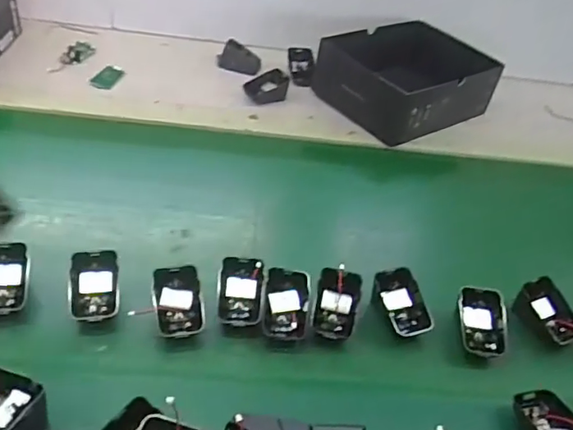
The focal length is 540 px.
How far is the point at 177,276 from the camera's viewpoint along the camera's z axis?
52.4cm

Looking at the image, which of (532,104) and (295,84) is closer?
(295,84)

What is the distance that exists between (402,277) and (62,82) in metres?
0.586

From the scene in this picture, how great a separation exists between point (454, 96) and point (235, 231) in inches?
15.64

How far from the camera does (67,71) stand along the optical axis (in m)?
0.848

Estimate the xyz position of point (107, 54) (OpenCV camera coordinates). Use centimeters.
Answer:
(-29.7, -26.7, 90.3)

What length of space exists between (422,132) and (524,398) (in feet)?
1.454

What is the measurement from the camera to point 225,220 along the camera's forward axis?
64.7cm

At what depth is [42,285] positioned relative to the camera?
53.6 cm

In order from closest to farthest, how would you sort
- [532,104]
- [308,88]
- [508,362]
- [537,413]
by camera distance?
[537,413] → [508,362] → [308,88] → [532,104]

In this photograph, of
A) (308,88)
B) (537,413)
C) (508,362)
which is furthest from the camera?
(308,88)

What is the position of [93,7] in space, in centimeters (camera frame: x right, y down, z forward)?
(-34.8, -37.3, 97.7)

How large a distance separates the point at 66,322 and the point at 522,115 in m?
0.931

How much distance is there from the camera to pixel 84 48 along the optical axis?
0.894 metres

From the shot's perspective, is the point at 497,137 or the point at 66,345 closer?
the point at 66,345

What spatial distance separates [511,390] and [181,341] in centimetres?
33.6

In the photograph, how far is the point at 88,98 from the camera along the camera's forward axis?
0.787 meters

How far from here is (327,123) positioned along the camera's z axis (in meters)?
0.827

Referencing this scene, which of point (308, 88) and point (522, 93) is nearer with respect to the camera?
point (308, 88)

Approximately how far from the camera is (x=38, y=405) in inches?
16.32

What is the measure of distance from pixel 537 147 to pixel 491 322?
60.7 cm

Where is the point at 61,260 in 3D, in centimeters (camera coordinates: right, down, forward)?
(-23.0, 4.7, 55.7)

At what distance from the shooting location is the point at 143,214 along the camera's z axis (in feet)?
2.102
